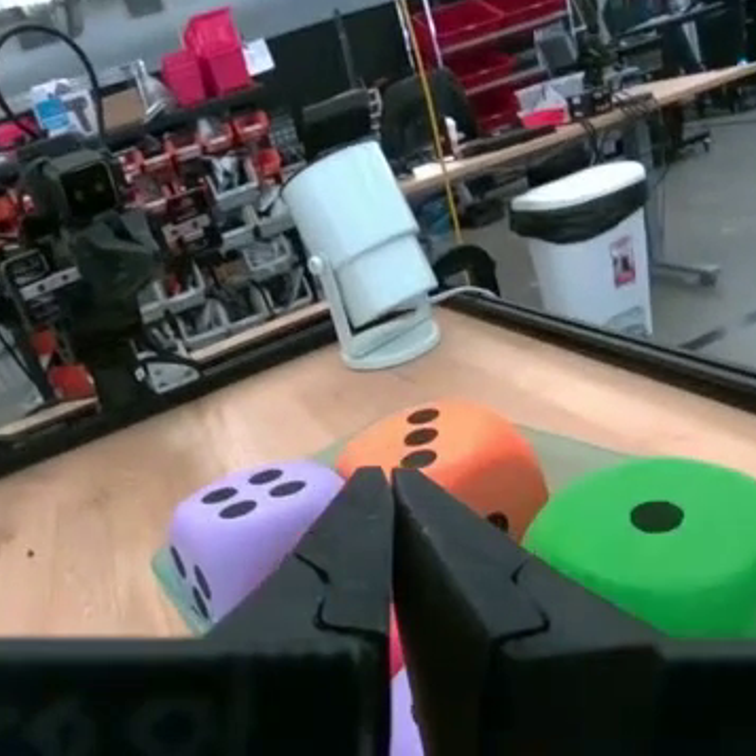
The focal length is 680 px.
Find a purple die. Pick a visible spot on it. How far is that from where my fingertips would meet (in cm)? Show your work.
Where the fingertips would meet: at (383, 497), depth ~ 10.9 cm
Purple die: at (244, 519), depth ~ 29.2 cm
Forward = object depth - fingertip depth = 29.2 - 10.9 = 18.3 cm
Right of the fingertips ~ -4.2 cm
Down from the fingertips ~ 4.1 cm
Total distance = sqrt(forward**2 + right**2 + down**2) = sqrt(18.3**2 + (-4.2)**2 + 4.1**2) = 19.2 cm
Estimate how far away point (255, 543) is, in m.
0.283
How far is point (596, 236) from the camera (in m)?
2.234
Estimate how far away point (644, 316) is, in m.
2.431
